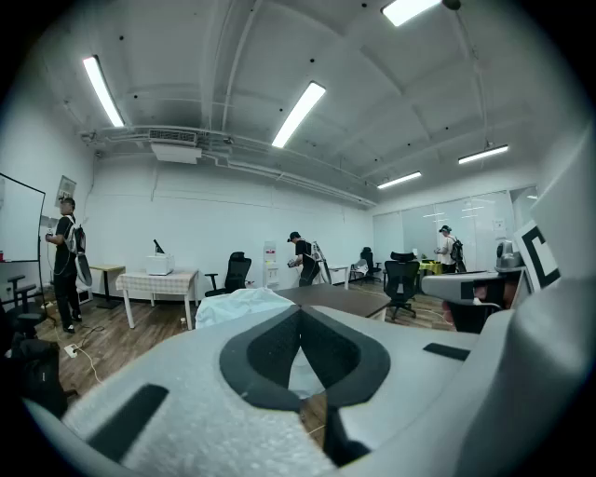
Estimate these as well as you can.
what is distance of the spot at pixel (380, 117) to the camera -> 2.08 metres
How far does the spot at pixel (288, 226) lie from the point of view of this shot? -> 3.38 metres
In this picture, how far from the camera is the spot at pixel (248, 161)? -> 2.67 metres
Determine whether the spot at pixel (238, 208) or the spot at pixel (413, 232) is closer to the camera. -> The spot at pixel (238, 208)
